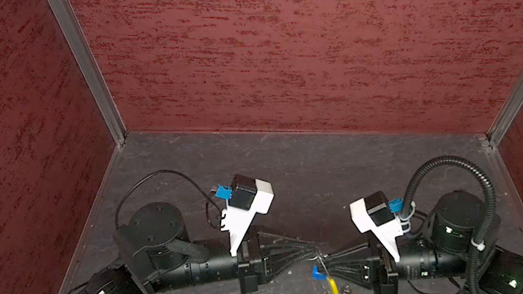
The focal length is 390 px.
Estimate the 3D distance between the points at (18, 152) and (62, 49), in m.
0.31
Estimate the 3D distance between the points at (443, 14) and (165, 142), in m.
0.86
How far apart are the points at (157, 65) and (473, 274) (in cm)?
93.2
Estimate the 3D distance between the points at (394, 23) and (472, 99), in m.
0.38
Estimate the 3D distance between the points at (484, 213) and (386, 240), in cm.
11.9
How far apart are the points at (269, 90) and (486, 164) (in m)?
0.69
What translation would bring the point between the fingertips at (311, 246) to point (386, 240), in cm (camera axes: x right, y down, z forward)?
9.4, -1.2, -2.3
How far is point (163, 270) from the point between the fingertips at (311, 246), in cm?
18.7
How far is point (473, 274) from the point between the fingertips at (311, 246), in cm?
20.4
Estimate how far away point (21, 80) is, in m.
0.83
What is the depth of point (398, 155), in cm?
119.5
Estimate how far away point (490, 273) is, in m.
0.49
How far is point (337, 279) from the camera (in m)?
0.94
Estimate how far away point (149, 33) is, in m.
1.01
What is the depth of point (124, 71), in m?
1.09
